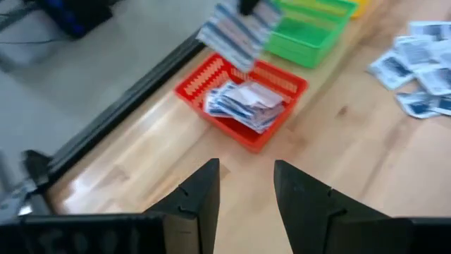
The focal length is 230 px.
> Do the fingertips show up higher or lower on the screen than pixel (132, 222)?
higher
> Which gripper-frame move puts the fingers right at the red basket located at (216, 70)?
28 millimeters to the left / 18 millimeters up / 274 millimeters forward
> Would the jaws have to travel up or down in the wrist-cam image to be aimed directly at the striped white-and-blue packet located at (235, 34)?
up
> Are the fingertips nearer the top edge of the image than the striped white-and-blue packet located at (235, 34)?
no
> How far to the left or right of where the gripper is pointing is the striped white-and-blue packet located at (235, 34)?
4 millimeters to the left
